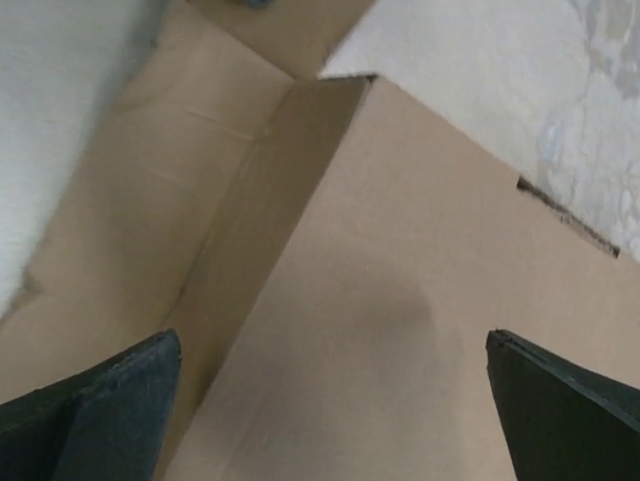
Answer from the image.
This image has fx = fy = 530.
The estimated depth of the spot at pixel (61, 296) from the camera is 191 millimeters.
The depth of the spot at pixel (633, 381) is 214 millimeters.
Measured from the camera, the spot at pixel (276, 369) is 155 millimeters away.
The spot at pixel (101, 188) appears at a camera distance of 186 millimeters.
